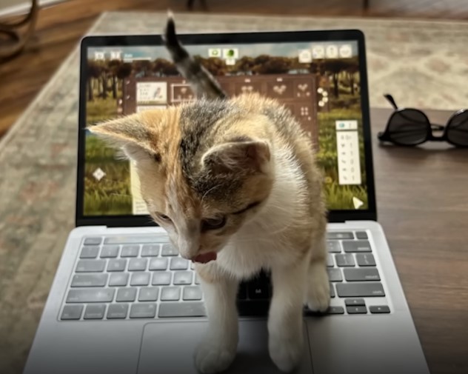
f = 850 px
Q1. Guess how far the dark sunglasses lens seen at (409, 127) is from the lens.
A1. 92.9 centimetres

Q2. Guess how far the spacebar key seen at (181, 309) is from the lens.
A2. 76.6 centimetres

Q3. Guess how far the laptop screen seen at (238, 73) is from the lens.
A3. 87.5 centimetres

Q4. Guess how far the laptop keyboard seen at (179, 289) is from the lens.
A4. 78.4 centimetres

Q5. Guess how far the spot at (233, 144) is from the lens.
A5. 61.2 centimetres

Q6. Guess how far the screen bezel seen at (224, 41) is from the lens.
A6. 86.6 centimetres

